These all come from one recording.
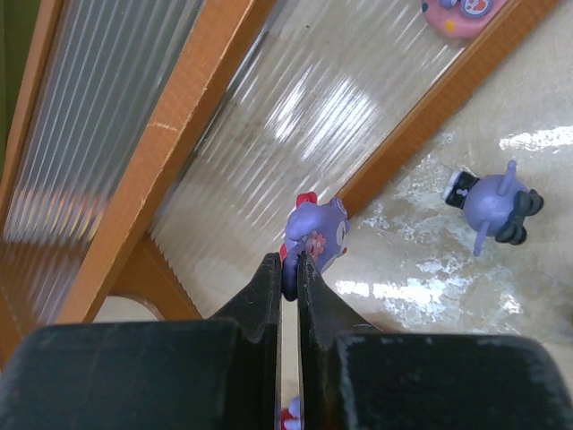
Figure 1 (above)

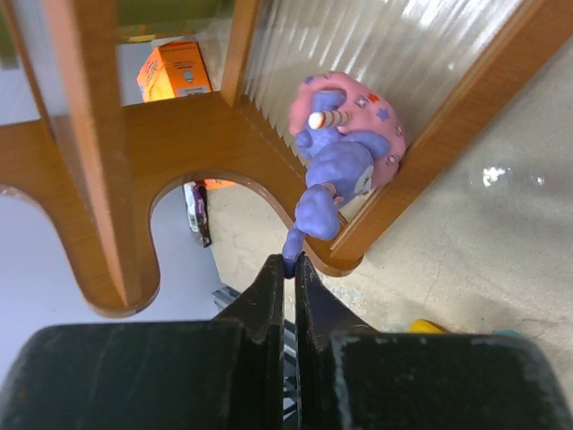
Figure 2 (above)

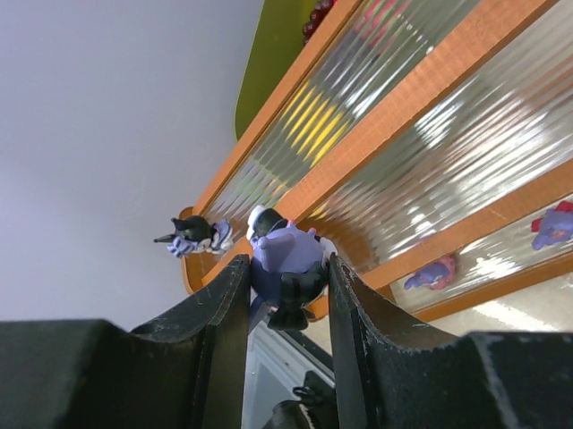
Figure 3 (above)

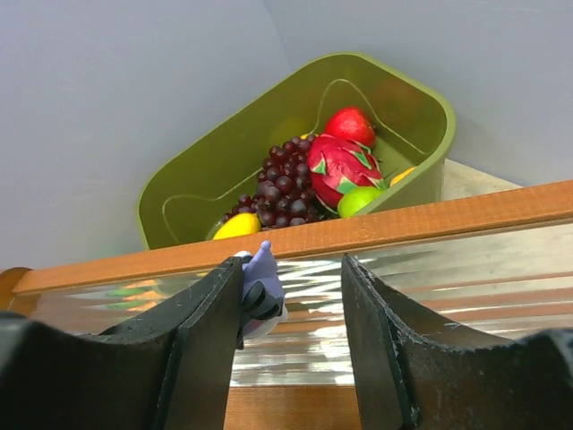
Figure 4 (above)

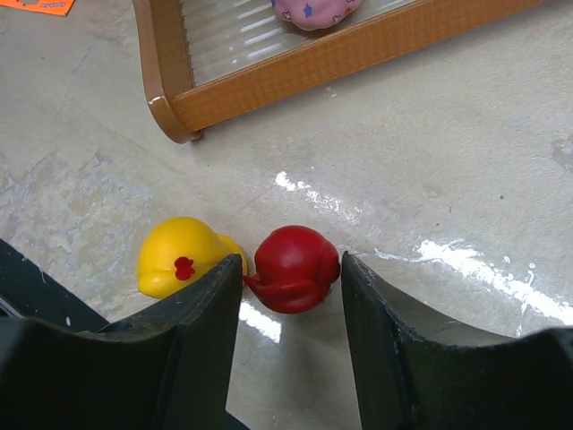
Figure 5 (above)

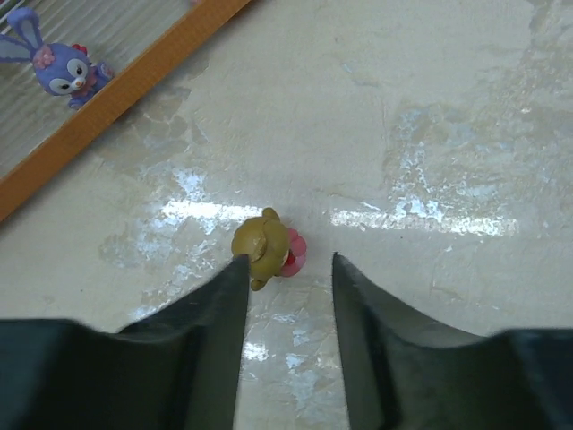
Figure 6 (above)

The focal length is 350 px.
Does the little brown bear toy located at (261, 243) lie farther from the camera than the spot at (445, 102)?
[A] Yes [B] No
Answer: B
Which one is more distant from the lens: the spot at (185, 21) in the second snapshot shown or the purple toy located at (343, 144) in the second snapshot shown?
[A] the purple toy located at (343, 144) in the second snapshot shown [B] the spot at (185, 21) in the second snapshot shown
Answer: B
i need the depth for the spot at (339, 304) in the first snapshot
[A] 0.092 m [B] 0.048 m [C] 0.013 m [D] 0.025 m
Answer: A
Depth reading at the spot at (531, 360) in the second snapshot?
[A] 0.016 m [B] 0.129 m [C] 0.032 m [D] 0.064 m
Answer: C
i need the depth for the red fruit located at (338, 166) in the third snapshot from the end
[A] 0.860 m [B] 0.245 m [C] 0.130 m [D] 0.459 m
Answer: D
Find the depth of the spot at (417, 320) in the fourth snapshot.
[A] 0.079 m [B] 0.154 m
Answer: A
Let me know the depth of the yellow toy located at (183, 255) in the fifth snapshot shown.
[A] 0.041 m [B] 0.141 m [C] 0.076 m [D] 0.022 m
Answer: B
